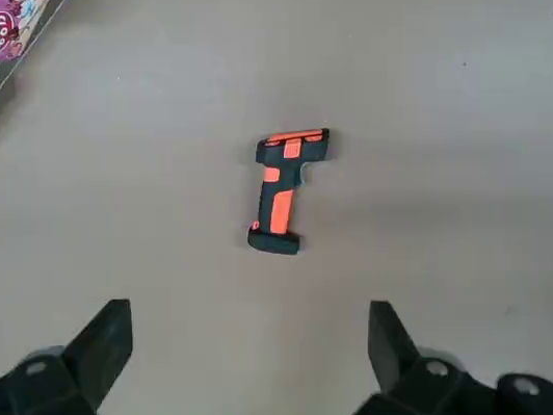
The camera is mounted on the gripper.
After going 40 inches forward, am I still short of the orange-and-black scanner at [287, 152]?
No.
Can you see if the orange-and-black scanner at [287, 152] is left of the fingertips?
No.
